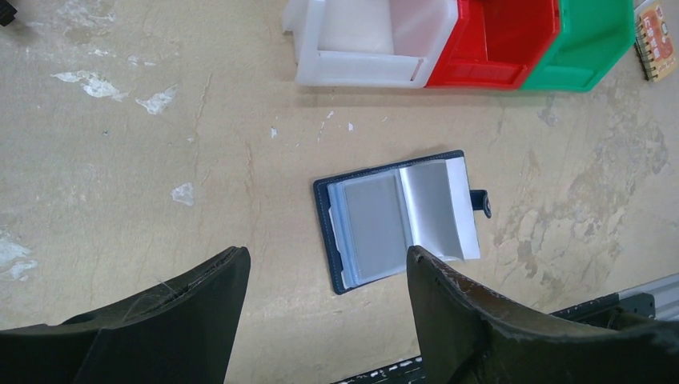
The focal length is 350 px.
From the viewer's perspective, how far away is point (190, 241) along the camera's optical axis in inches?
10.24

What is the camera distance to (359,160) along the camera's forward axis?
31.8 cm

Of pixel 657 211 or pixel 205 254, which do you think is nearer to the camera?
pixel 205 254

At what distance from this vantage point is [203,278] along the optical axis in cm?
10.2

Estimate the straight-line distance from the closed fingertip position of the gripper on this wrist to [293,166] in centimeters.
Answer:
15.7

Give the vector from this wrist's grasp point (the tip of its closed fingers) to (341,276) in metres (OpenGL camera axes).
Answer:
(0.005, -0.047, -0.156)

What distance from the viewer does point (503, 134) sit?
39.2 centimetres

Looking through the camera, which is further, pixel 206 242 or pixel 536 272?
pixel 536 272

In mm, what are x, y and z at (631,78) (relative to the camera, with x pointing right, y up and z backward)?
(417, 171, -495)

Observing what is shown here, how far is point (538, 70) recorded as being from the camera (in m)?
0.343

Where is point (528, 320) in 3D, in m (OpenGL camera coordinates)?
(0.038, -0.026, -0.071)

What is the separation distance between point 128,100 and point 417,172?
240mm

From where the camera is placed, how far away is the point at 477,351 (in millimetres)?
72

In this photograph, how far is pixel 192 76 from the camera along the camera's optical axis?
0.853 feet

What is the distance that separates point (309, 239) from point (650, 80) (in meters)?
0.574

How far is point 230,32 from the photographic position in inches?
10.67

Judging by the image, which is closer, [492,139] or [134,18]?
[134,18]

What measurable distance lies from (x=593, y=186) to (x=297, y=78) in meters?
0.429

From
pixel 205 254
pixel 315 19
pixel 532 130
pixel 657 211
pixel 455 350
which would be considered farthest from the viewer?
pixel 657 211

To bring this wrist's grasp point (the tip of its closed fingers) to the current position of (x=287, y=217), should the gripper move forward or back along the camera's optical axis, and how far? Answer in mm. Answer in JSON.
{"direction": "forward", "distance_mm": 142}

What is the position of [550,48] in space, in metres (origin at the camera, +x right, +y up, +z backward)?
(0.195, 0.140, -0.323)

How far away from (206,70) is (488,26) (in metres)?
0.300

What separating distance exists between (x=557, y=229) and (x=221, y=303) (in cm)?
44.3

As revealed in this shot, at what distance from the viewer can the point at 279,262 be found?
288 mm

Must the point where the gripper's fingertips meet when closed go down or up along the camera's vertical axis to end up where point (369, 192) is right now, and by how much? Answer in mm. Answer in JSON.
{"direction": "up", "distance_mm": 28}

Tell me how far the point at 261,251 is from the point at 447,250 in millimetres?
169

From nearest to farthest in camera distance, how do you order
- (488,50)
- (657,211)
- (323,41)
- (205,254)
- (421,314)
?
(421,314) → (205,254) → (323,41) → (488,50) → (657,211)
